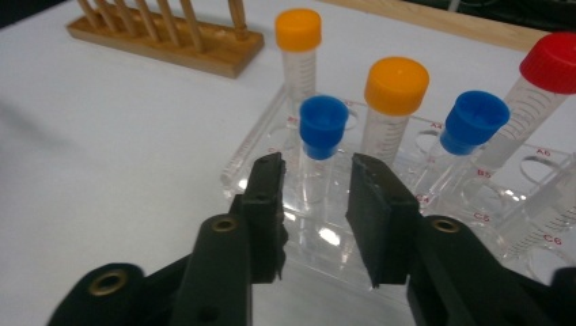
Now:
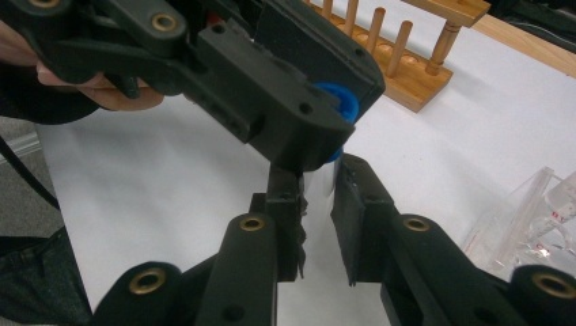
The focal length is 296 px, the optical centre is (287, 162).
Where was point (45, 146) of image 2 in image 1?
out of view
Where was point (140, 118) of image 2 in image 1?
out of view
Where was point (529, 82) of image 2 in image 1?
[337, 26]
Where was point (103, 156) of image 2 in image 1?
out of view
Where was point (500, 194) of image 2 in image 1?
hidden
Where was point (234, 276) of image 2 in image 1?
on the gripper
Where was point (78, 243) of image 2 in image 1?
out of view
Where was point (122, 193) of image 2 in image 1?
out of view
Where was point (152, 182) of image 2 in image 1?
out of view
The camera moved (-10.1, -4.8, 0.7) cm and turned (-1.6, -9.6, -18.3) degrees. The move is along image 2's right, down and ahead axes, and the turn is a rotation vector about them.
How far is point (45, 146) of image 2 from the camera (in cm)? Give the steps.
Same point in image 1: out of view, so can't triangulate
Depth ≈ 26.1 cm
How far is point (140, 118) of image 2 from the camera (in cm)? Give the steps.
Same point in image 1: out of view, so can't triangulate
Depth ≈ 28.2 cm
